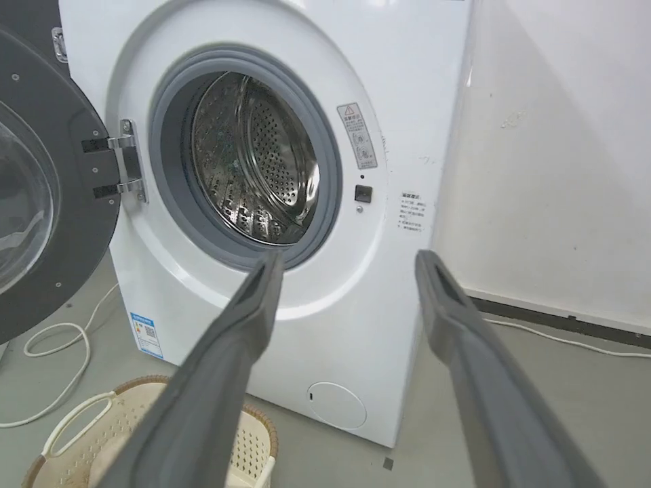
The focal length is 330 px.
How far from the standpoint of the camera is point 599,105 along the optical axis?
0.686 m

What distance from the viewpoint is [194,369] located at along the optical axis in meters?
0.072

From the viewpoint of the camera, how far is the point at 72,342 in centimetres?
85.8

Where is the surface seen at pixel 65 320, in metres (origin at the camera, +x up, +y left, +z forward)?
(-0.212, 0.721, 0.940)

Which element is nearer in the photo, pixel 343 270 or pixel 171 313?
pixel 343 270

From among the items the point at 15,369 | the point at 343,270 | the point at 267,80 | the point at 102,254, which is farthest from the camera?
the point at 15,369

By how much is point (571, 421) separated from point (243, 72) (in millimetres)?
877

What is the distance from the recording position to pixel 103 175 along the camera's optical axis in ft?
1.785

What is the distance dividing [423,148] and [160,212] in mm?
475

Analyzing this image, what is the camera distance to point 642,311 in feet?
2.651

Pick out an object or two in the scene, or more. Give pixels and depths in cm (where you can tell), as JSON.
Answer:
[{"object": "white cable", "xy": [87, 354]}, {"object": "cream laundry basket", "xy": [254, 440], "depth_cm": 52.9}, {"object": "white wall", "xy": [620, 149], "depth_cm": 70.1}]

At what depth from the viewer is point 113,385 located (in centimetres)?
74.0

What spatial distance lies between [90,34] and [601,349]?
50.65 inches

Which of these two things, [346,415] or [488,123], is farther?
[488,123]

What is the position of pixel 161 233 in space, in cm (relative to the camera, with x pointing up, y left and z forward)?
(2.0, 30.2, 62.7)

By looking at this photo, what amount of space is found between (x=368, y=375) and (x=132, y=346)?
0.632 m

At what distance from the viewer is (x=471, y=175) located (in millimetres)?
850

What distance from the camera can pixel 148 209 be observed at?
615 mm
